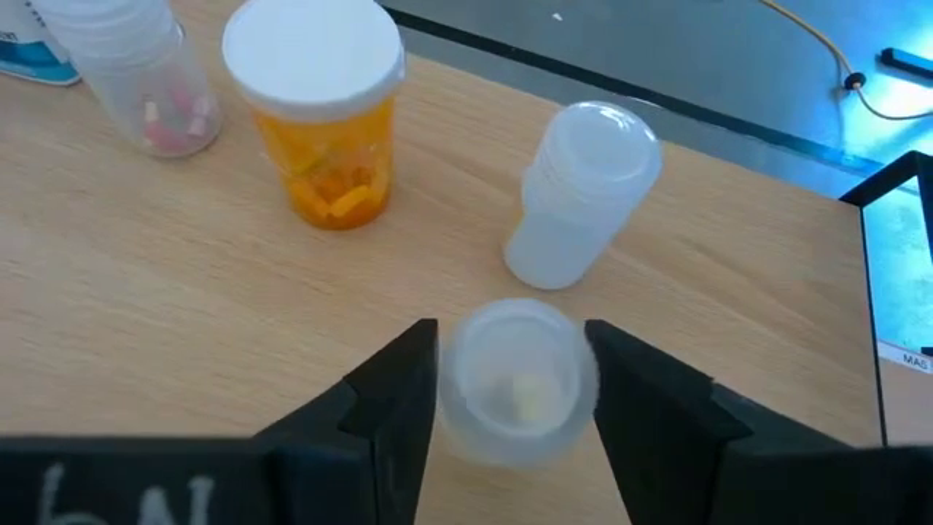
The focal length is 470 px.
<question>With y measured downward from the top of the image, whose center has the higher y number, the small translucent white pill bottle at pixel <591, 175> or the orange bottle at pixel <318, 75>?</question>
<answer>the small translucent white pill bottle</answer>
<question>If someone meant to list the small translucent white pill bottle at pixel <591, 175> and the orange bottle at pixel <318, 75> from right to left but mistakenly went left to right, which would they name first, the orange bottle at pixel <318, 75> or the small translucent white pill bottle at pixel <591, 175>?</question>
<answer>the orange bottle</answer>
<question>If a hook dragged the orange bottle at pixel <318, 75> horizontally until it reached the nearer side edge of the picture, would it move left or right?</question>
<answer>left</answer>
